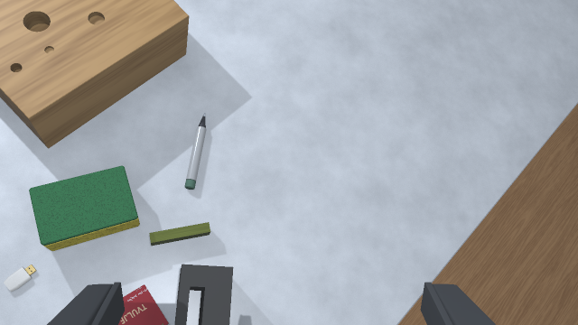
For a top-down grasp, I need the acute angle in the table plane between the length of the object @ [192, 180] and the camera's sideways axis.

83 deg

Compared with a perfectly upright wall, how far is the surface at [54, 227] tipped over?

90 deg

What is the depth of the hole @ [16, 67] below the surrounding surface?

1 cm

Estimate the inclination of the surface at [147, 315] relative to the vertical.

65 deg

